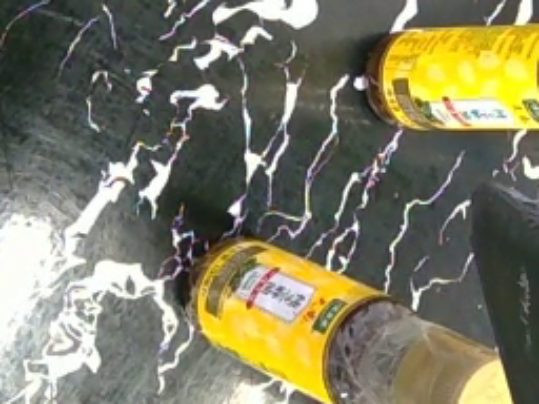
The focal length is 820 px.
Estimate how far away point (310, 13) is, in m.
0.35
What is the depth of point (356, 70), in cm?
36.4
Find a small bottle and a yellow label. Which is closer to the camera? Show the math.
Small bottle: pixel (535, 74), depth: about 27.8 cm
Yellow label: pixel (466, 76), depth: about 30.7 cm
Comparison: 27.8 < 30.7
Closer to the camera: small bottle
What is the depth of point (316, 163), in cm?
35.4
